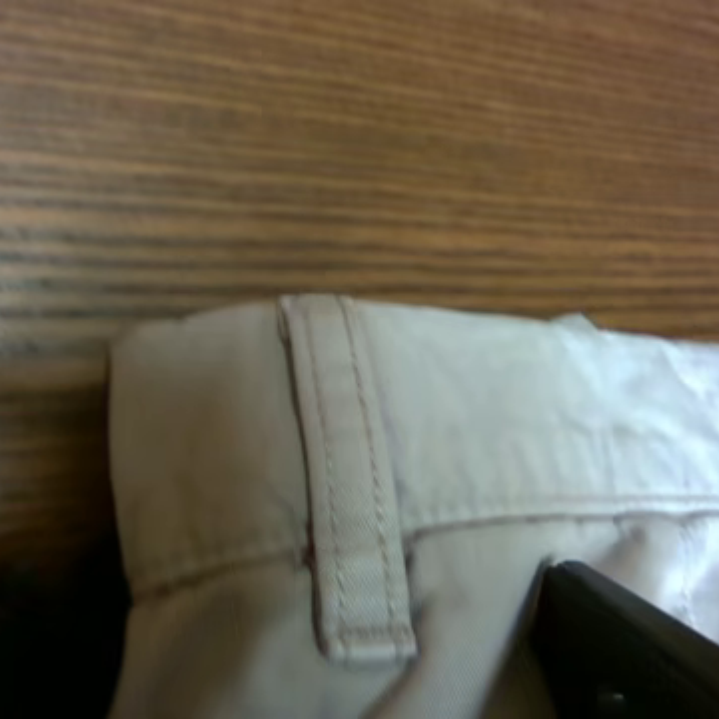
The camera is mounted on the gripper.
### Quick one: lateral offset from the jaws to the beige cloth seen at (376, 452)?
1.3 centimetres to the right.

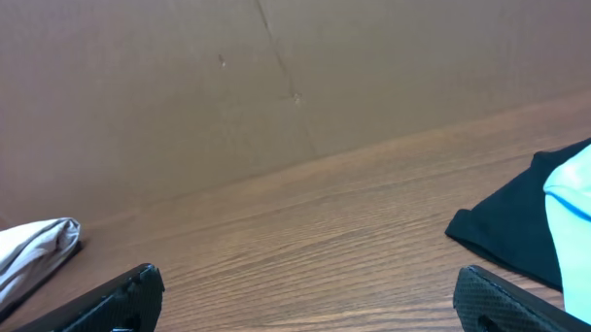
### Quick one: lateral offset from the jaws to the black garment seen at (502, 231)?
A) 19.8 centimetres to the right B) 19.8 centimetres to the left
A) 19.8 centimetres to the right

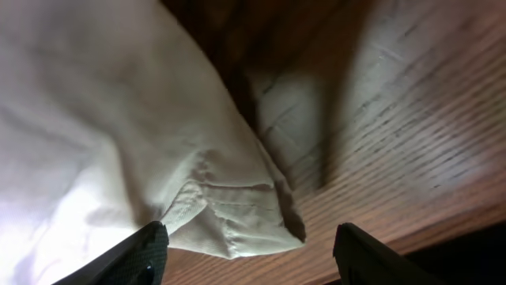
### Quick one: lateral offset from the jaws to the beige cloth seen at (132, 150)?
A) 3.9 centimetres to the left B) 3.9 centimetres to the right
A) 3.9 centimetres to the left

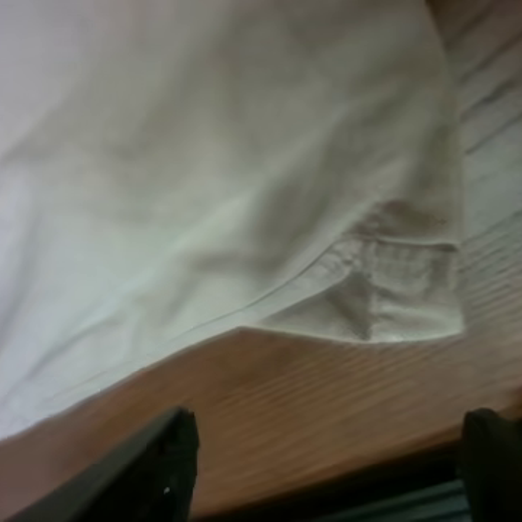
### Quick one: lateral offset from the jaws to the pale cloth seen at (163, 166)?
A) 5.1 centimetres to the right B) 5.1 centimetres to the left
B) 5.1 centimetres to the left

